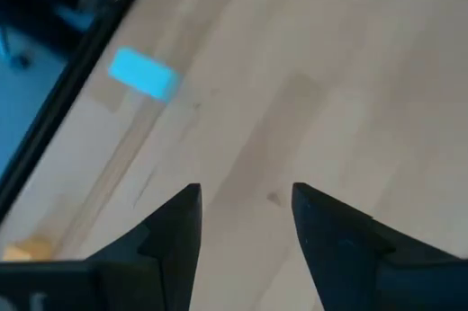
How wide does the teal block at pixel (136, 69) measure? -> 3.5cm
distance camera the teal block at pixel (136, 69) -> 29.0cm
